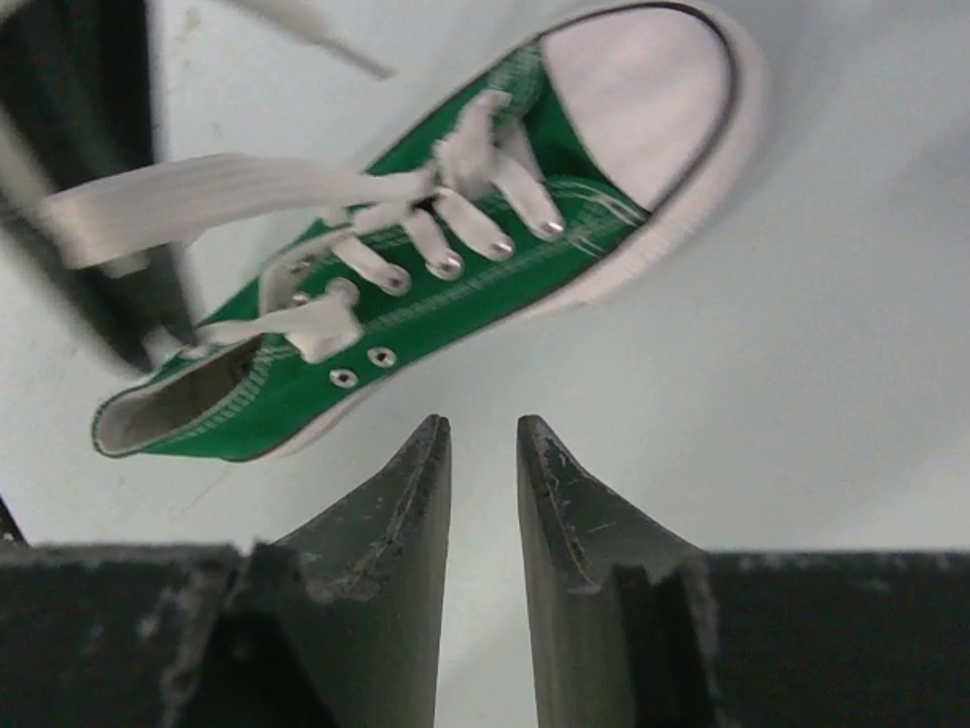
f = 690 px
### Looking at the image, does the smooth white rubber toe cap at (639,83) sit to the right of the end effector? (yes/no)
Yes

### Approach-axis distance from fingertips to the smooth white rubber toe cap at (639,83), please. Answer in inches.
Only counting the approach direction, the smooth white rubber toe cap at (639,83) is forward of the fingertip plane by 4.5 inches.

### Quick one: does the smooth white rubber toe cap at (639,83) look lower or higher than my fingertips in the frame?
In the frame, the smooth white rubber toe cap at (639,83) appears higher than the fingertips.

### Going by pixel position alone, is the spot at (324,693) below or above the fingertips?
In the photo, the spot at (324,693) is below the fingertips.

